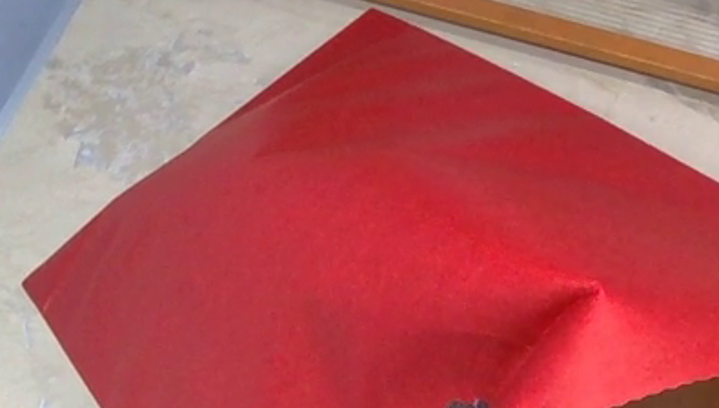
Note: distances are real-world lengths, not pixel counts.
The distance separating point x=42, y=210 and point x=676, y=64 is roughly 39.8 centimetres.
The distance separating point x=17, y=377 and point x=99, y=197 is roughly 11.5 centimetres.
The distance separating point x=15, y=325 and point x=141, y=33 is roughly 20.4 centimetres.
